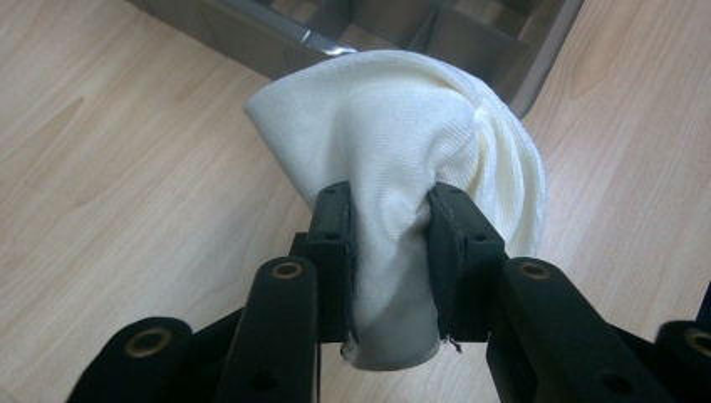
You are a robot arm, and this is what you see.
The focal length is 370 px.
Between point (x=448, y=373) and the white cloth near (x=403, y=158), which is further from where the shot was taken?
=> Point (x=448, y=373)
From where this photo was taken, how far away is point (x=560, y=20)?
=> 17.9 centimetres
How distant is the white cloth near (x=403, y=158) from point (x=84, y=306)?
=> 21.5 centimetres
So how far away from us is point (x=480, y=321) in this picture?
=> 7.7 centimetres
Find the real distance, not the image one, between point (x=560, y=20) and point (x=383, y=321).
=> 17.6 centimetres
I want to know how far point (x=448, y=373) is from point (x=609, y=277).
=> 11.6 centimetres
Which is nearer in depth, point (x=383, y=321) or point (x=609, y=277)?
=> Point (x=383, y=321)
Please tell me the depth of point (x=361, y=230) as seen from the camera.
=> 9.7 centimetres
